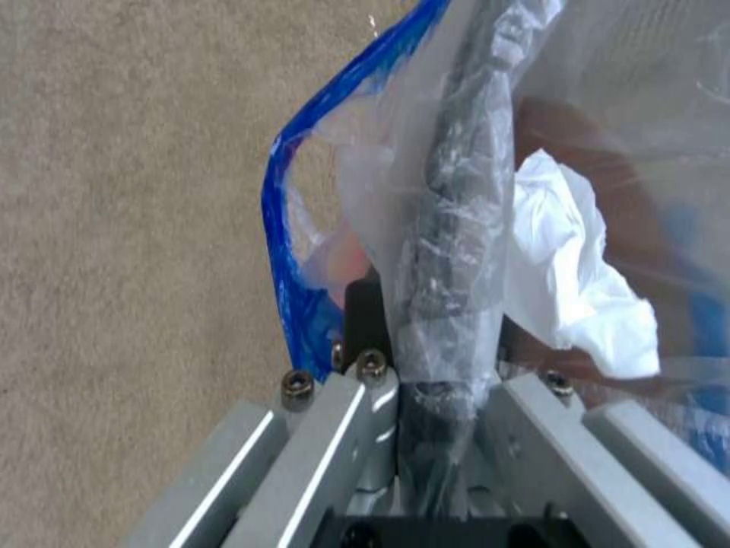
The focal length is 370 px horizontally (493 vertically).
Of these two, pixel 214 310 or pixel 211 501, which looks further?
pixel 214 310

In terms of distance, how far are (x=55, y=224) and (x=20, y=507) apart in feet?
0.64

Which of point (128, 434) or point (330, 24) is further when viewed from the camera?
point (330, 24)

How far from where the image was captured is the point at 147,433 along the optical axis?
1.177ft

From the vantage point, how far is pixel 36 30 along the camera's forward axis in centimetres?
37.3

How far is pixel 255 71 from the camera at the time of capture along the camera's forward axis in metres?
0.43

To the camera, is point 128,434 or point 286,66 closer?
point 128,434

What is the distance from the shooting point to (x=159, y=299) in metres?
0.38

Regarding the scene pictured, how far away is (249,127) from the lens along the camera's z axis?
16.46 inches

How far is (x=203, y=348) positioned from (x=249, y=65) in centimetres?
24.5

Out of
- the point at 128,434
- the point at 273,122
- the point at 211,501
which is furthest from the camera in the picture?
the point at 273,122

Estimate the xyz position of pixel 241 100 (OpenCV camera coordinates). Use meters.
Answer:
(-0.139, -0.148, 0.419)

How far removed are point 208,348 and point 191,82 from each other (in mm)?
220

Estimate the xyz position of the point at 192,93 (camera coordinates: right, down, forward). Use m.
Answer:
(-0.190, -0.150, 0.406)

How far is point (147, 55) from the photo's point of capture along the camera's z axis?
15.72 inches

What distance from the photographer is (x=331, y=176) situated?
1.482 ft

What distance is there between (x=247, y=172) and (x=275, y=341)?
14.4 centimetres

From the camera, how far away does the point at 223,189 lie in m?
0.40

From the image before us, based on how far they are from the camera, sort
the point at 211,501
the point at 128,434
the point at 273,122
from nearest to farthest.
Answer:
the point at 211,501 < the point at 128,434 < the point at 273,122

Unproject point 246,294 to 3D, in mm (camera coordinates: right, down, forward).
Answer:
(-125, 16, 397)

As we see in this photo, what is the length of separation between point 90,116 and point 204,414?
0.844ft

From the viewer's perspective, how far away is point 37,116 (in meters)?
0.36

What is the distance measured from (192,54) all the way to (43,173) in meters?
0.17
